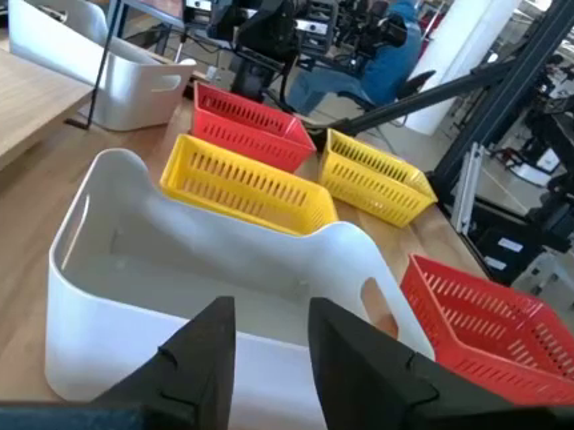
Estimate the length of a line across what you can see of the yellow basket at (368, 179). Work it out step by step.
True size ≈ 14.8 cm
Edge pixels: (323, 157), (427, 206)
Size in the image = √((427 − 323)² + (206 − 157)²) = 115 px
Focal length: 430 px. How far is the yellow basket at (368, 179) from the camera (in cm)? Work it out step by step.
Depth = focal length × true size ÷ size in the image = 430 × 14.8 ÷ 115 = 55.3 cm
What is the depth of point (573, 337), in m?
0.357
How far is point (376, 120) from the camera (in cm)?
67.8
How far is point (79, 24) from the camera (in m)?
0.522
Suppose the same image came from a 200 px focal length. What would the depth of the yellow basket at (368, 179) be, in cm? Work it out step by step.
Depth = focal length × true size ÷ size in the image = 200 × 14.8 ÷ 115 = 25.7 cm
